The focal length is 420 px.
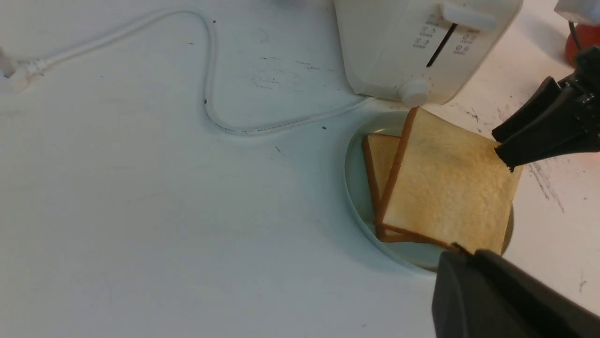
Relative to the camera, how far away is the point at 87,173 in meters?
0.338

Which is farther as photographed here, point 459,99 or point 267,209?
point 459,99

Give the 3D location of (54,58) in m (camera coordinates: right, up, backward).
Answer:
(-0.223, 0.104, -0.381)

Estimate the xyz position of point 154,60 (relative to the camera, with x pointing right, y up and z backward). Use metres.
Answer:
(-0.148, 0.113, -0.422)

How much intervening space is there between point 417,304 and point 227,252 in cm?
17.6

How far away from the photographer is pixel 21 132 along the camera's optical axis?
338 millimetres

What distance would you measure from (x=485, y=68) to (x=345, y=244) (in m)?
0.358

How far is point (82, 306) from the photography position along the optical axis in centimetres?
28.8

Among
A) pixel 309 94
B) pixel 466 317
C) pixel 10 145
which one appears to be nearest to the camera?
pixel 466 317

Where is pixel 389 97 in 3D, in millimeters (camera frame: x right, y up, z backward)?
(96, 85, -471)

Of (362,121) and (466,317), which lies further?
(362,121)

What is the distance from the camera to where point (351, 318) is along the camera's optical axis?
351 mm

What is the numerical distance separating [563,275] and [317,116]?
0.309 meters

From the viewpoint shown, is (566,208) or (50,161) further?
(566,208)

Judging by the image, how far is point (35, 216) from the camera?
0.308 meters

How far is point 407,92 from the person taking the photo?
44.5 centimetres

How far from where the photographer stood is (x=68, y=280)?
0.963 ft

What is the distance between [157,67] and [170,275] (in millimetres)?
212

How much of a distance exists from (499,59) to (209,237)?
0.487 meters

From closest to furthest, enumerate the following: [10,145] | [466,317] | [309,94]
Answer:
[466,317]
[10,145]
[309,94]

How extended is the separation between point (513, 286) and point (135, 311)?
0.883ft

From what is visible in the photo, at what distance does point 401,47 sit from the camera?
409mm

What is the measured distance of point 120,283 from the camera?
0.997 ft
